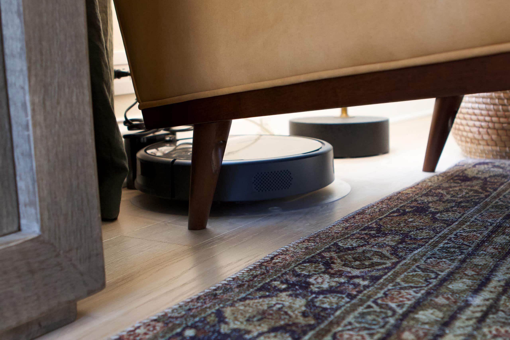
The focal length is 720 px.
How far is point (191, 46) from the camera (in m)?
1.01
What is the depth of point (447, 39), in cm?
87.8
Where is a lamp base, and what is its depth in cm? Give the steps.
Position in the image: (347, 133)
Endpoints: (290, 126), (389, 140)
Apparent size = sqrt((389 - 290)**2 + (140 - 126)**2) = 100 px
Actual size ~ 24.0 cm
Distance = focal length * actual size / apparent size = 720 * 24.0 / 100 = 172.8 cm
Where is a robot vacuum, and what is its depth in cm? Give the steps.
Position in the image: (239, 168)
Endpoints: (137, 171), (331, 165)
Apparent size = sqrt((331 - 137)**2 + (171 - 165)**2) = 194 px
Actual size ~ 33.7 cm
Distance = focal length * actual size / apparent size = 720 * 33.7 / 194 = 125.1 cm
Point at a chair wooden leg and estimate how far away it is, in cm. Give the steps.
Position in the image: (205, 169)
Endpoints: (195, 229), (214, 122)
Apparent size = sqrt((214 - 195)**2 + (229 - 122)**2) = 109 px
Actual size ~ 16.5 cm
Distance = focal length * actual size / apparent size = 720 * 16.5 / 109 = 109.0 cm
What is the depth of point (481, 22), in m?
0.86
